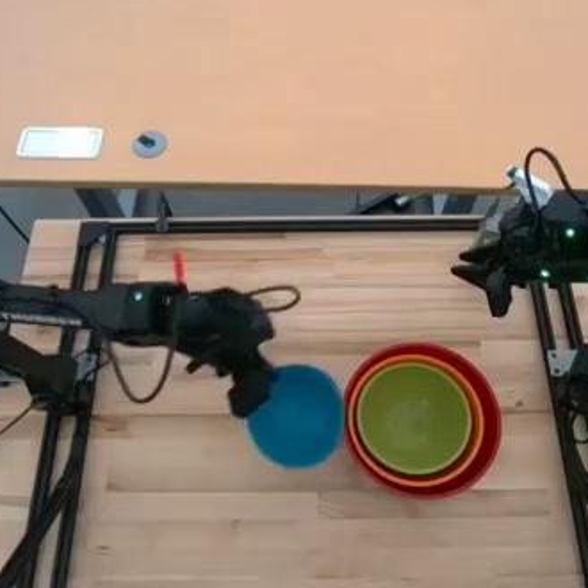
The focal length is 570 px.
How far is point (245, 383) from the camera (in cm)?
75.4
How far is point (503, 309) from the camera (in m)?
0.742
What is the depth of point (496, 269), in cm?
74.8
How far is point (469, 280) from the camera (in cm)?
81.9
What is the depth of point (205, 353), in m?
0.756
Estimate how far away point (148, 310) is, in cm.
68.9
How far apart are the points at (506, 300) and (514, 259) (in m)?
0.061
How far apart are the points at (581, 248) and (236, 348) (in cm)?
45.5
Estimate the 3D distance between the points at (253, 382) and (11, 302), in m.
0.305
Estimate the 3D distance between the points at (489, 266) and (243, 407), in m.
0.381
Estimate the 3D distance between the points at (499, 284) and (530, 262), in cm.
6.5
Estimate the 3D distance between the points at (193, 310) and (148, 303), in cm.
5.8
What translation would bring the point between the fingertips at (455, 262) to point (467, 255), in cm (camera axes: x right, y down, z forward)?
1.9, -1.1, 0.3
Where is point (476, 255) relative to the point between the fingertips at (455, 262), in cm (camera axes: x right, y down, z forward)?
3.1, -1.0, -0.3
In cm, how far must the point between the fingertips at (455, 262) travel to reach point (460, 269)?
3.3
